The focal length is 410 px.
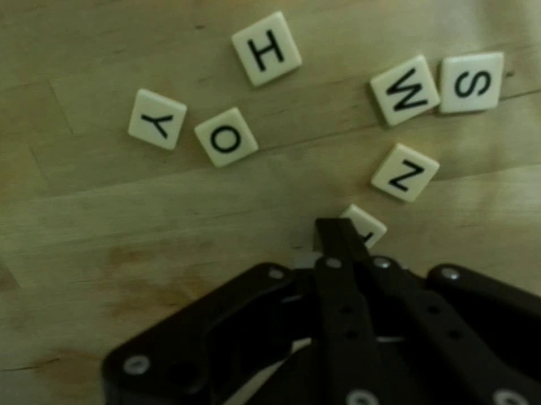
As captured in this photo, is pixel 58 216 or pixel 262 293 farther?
pixel 58 216

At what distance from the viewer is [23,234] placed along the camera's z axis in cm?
18.9

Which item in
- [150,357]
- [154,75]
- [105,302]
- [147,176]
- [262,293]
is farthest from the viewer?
[105,302]

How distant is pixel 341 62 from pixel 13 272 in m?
0.18

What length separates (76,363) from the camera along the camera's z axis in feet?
0.76

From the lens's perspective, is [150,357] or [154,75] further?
[154,75]

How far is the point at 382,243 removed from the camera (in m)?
0.18

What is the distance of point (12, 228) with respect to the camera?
0.616 ft

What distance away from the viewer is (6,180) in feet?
0.58

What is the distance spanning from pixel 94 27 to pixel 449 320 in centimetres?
14.3

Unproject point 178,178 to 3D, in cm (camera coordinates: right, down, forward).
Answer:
(-3.8, -1.0, 17.0)

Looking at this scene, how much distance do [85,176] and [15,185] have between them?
33 millimetres

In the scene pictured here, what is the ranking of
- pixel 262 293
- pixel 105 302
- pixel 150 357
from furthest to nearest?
pixel 105 302 → pixel 262 293 → pixel 150 357

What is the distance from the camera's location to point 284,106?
15.3 cm

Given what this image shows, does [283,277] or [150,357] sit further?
[283,277]

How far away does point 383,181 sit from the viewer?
0.16 metres

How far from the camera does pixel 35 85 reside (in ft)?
0.51

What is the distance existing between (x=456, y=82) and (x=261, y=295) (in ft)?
0.32

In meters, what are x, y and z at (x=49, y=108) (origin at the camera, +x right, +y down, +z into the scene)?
(-0.086, -0.037, 0.159)

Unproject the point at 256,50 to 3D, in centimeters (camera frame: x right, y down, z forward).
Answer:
(-0.5, -5.1, 14.0)

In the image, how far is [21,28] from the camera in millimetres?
145

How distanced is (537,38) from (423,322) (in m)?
0.11
